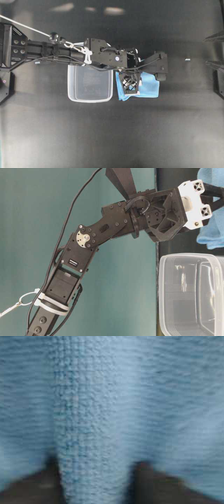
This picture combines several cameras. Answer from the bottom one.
How far back from the lens is the point at [187, 413]? Around 15.4 centimetres.
The point at [88, 372] to the point at [187, 413], how far? Around 3.5 centimetres.
Tell me how far into the scene the point at [88, 372] sits, measured from the camera. Around 14.0 centimetres.
what depth is the point at [147, 402] at Around 15.1 centimetres.
How far from the camera would you say the point at [194, 377] is? Around 15.1 centimetres.
Please determine how far apart the point at [179, 385] and the point at [219, 396] are. Around 1.4 centimetres.
How far away does the point at [219, 396] sit from the point where this was shot? Around 15.4 centimetres.
